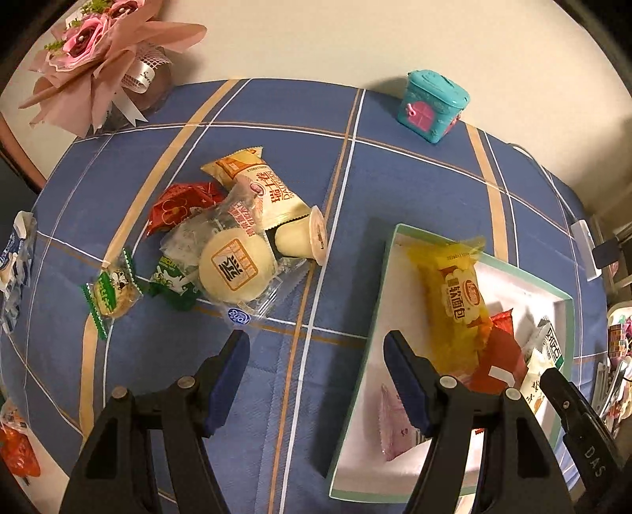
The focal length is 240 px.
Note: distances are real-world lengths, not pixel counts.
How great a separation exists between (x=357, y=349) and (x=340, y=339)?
1.7cm

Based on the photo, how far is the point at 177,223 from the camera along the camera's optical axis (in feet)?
0.64

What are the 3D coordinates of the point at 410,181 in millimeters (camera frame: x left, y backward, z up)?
(-109, -250, 103)

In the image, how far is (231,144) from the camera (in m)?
0.26

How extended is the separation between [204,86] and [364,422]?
1.794 ft

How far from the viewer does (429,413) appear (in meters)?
0.06

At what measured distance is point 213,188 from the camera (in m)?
0.23

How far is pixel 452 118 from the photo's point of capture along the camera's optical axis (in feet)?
0.76

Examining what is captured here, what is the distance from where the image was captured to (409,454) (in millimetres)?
157

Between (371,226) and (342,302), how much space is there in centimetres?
8.0

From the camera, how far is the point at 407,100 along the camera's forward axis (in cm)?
25.1

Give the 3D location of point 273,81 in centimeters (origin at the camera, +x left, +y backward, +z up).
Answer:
(7.1, -31.8, 32.5)

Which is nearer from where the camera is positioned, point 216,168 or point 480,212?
point 216,168

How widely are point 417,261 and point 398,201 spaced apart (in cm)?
7.6

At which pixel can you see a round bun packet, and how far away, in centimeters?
[237,267], 15.9 centimeters

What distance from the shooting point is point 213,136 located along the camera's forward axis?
0.868ft

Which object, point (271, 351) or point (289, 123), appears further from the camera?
point (289, 123)

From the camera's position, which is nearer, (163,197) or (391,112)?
(163,197)
